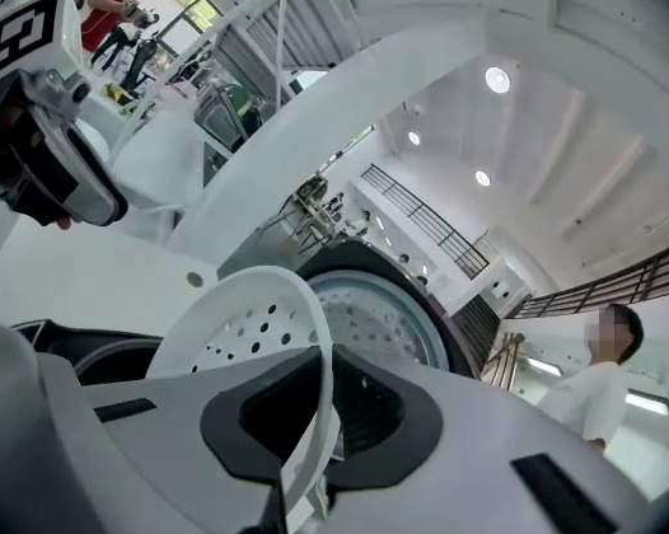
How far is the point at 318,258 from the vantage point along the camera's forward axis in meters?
0.235

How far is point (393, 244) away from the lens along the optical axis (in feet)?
19.597

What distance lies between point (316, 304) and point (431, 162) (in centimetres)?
753.0

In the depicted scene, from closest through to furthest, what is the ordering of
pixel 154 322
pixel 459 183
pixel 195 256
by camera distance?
pixel 154 322
pixel 195 256
pixel 459 183

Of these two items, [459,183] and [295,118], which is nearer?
[295,118]

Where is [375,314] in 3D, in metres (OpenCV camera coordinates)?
(0.044, 0.051, 0.201)

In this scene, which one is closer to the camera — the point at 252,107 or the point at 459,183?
the point at 252,107

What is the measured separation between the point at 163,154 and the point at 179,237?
80.9 cm

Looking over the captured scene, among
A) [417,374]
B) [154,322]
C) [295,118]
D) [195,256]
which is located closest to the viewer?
[417,374]

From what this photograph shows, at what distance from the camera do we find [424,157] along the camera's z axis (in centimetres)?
587.6

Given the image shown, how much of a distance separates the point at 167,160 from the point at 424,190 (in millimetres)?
6725

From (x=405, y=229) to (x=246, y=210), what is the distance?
5931 millimetres

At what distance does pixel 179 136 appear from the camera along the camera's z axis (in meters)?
1.269

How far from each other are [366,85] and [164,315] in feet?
3.463

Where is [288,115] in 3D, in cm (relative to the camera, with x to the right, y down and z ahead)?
(-18.4, -61.3, 62.9)

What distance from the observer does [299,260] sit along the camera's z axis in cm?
327.4

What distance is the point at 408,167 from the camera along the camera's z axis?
20.286ft

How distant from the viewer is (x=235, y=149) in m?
0.769

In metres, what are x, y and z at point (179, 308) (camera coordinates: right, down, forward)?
(-0.405, 0.115, 0.418)

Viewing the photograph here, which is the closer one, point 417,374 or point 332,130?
point 417,374

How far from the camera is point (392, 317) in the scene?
0.626ft

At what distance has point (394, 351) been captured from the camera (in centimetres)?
18.5

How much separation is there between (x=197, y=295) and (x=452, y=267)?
6.054 meters
